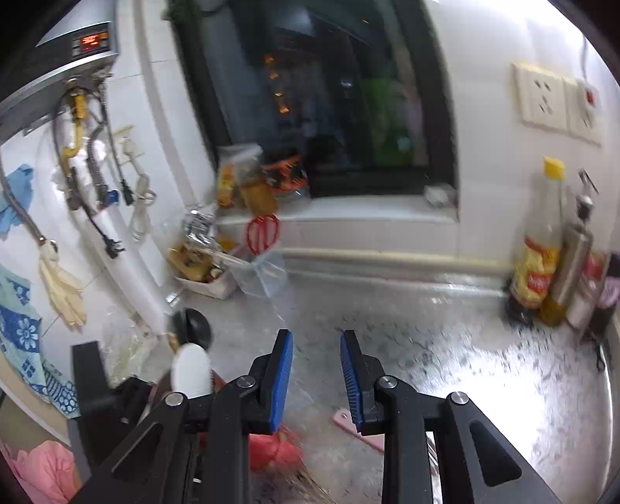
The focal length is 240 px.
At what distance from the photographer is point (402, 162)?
0.435 meters

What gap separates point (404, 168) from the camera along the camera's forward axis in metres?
0.431

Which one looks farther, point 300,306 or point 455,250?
point 300,306

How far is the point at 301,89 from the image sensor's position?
439 mm

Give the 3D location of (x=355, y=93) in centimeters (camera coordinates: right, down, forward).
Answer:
(8.8, -32.0, 39.9)

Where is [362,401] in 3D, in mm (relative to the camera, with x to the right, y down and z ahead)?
(18, 49, 67)

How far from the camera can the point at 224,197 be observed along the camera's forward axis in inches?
22.63

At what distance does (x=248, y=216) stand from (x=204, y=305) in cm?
23.2

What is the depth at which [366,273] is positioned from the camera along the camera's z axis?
0.445 m

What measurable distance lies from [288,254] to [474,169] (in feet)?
1.280

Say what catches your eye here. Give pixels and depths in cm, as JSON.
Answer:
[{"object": "pink-handled utensil", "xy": [370, 439], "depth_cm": 20.4}, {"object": "cup", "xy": [270, 446], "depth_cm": 21.7}]

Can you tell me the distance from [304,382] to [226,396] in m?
0.265

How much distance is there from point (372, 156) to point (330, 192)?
122mm

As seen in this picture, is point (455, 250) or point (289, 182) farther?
point (289, 182)

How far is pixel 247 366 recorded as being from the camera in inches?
13.32

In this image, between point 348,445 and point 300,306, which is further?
point 300,306

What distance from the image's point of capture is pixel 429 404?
63 mm

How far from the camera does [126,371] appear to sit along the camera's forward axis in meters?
0.327
